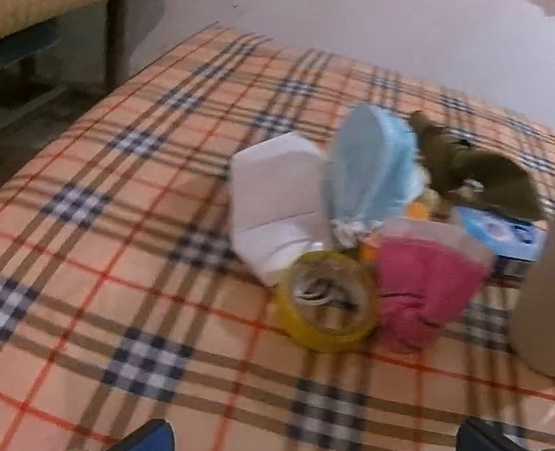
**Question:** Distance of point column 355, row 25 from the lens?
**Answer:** Point column 355, row 25 lies at roughly 107 centimeters from the camera.

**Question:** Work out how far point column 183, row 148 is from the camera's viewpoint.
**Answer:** The range from the camera to point column 183, row 148 is 42 centimeters.

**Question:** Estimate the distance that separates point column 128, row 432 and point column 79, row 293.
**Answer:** The real-world distance between point column 128, row 432 and point column 79, row 293 is approximately 10 centimeters.

